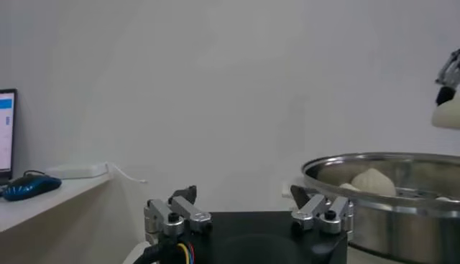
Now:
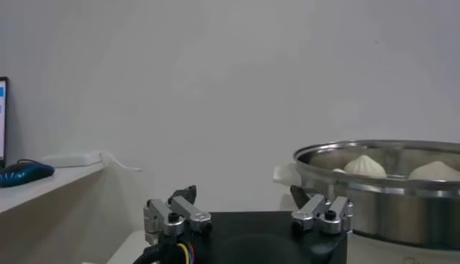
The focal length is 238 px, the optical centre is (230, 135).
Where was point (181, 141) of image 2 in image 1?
[187, 152]
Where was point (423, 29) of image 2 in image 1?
[428, 40]
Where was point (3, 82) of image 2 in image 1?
[11, 94]
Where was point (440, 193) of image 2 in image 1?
[454, 213]
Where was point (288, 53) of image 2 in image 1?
[293, 64]
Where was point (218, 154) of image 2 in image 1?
[223, 165]
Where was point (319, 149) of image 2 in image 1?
[327, 162]
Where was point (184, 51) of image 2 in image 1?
[190, 63]
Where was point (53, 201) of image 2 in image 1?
[59, 212]
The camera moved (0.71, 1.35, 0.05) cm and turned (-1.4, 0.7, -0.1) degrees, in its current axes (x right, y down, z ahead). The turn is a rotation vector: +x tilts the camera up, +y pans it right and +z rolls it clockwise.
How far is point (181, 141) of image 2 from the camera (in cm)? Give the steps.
Match in image 1: (187, 152)
Lens distortion: small
Corrected for the turn = (187, 152) rotated by (1.4, -0.7, 0.1) degrees = (184, 146)
Disparity in y = 146 − 141 = 5 px, too small to triangulate
Estimated depth ≈ 63.7 cm
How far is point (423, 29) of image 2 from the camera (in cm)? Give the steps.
Match in image 1: (428, 40)
Lens distortion: small
Corrected for the turn = (428, 40) rotated by (1.4, -0.7, 0.1) degrees = (425, 35)
Disparity in y = 35 − 29 = 6 px, too small to triangulate
Estimated depth ≈ 60.3 cm
